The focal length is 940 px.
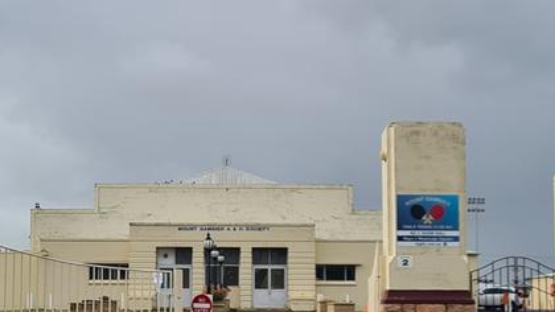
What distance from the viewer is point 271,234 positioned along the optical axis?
180 ft

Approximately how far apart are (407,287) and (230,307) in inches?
1288

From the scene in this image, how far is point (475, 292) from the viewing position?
2313 cm

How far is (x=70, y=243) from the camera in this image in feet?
182

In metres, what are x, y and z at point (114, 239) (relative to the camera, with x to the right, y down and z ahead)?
(-9.79, 5.04, 55.70)

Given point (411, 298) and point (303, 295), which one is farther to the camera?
point (303, 295)

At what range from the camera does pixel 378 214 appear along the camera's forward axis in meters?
58.4

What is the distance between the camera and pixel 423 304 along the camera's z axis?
20.3 metres

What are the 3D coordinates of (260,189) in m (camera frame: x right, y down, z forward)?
(-1.04, 2.12, 58.99)

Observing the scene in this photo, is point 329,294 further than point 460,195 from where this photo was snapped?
Yes

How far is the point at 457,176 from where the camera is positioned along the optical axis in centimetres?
2075

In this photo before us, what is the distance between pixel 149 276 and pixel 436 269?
33005 mm

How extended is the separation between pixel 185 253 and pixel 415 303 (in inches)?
1404

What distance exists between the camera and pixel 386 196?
21379 mm

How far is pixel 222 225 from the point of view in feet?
180

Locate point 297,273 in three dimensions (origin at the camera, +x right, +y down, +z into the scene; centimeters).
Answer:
(120, 683, 5466)

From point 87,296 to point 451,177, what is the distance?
3026cm

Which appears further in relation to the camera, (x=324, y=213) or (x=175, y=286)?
(x=324, y=213)

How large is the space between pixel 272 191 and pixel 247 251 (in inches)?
227

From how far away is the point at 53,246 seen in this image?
55304 mm

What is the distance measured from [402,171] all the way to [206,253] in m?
29.6
